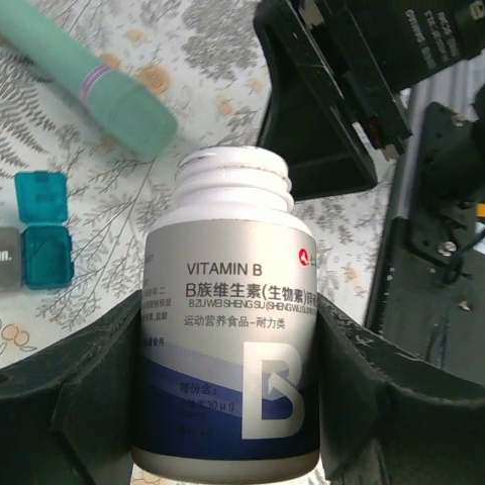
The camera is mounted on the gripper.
What's the as-the-crow-flies distance from the vitamin bottle at (224, 421) to the teal box at (40, 186)?
approx. 8.2 inches

How long is the teal box in reality?
approx. 2.8 inches

Between the teal box and the vitamin bottle, which is nearer the lens?
the vitamin bottle

